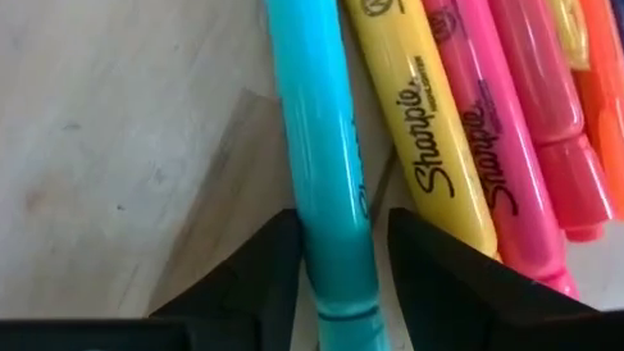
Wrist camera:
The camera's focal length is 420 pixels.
Question: Please compute the straight-line distance between the teal marker @ [315, 176] and the point at [192, 293].
1) 0.03 meters
2) 0.07 meters
Answer: 1) 0.03 meters

Question: Tell me the distance between the yellow marker @ [405, 86] and the orange marker @ [606, 100].
1) 0.23 meters
2) 0.06 meters
3) 0.12 meters
4) 0.03 meters
Answer: 2) 0.06 meters

Question: Along the viewing direction, how far away is the yellow marker @ [405, 86]?
1) 0.05 meters
2) 0.09 meters
Answer: 2) 0.09 meters

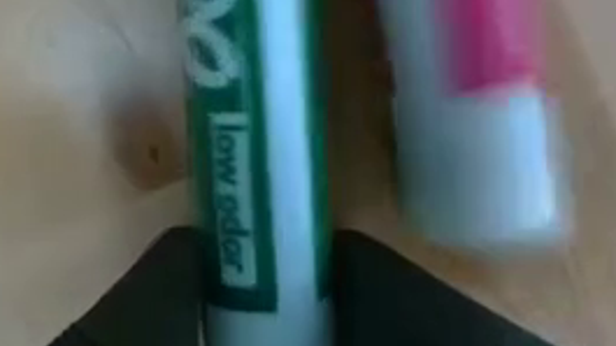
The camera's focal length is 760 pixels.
Question: Please compute the straight-line distance between the point at [405, 26] and the green marker @ [242, 75]. Round it.
Answer: 0.02 meters

Question: Tell me the distance between the point at [8, 38] and the point at [473, 110].
1) 0.09 meters
2) 0.06 meters
Answer: 2) 0.06 meters

Question: Along the viewing direction, how far away is the green marker @ [242, 75]?
1) 0.03 meters
2) 0.08 meters
3) 0.05 meters
Answer: 2) 0.08 meters

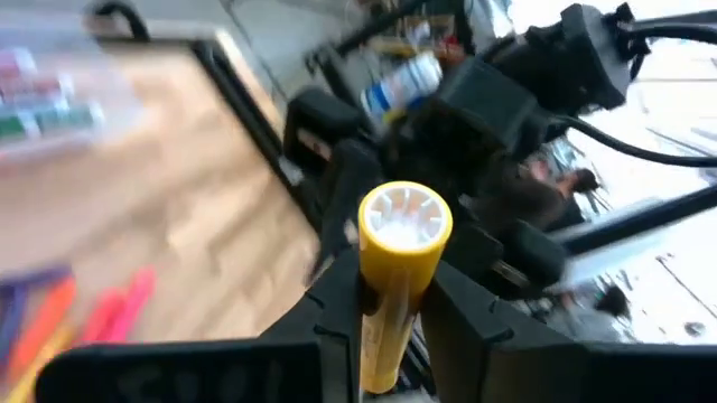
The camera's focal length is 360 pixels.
Question: Please compute the straight-line distance between the point at [17, 214] and the yellow marker @ [394, 269].
1) 0.28 meters
2) 0.69 meters
3) 1.08 meters
4) 0.44 meters
Answer: 4) 0.44 meters

Question: Tell me the distance between the point at [690, 324] and the point at [21, 271].
1) 5.03 meters
2) 12.88 meters
3) 8.05 meters
4) 20.61 meters
Answer: 1) 5.03 meters

Question: Along the viewing direction, how far away is the yellow marker @ [394, 269]?
1) 0.15 meters
2) 0.08 meters
3) 0.32 meters
Answer: 2) 0.08 meters

